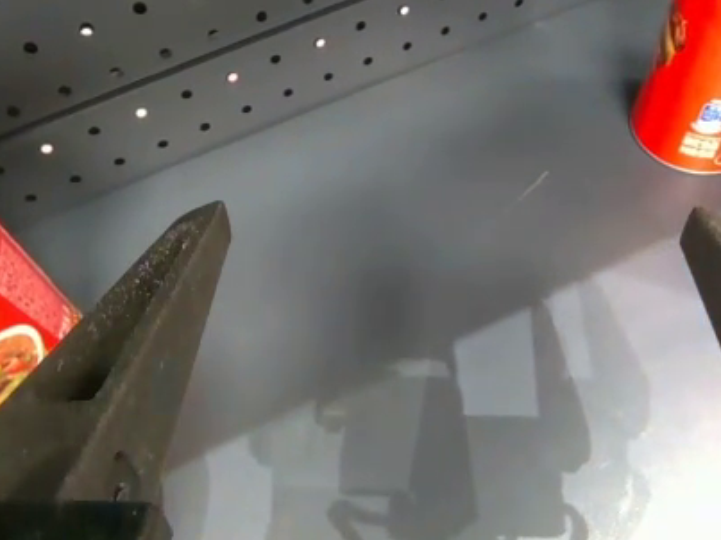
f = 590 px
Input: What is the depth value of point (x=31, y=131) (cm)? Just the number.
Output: 29.0
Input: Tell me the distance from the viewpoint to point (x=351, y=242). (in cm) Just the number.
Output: 29.3
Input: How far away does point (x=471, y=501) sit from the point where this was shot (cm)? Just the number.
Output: 22.3
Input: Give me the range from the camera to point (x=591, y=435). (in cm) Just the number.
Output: 22.9
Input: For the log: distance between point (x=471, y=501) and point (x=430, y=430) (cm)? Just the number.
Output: 3.1
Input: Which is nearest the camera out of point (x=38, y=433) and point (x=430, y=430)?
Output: point (x=38, y=433)
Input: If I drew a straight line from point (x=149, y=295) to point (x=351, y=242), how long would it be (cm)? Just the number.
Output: 19.8
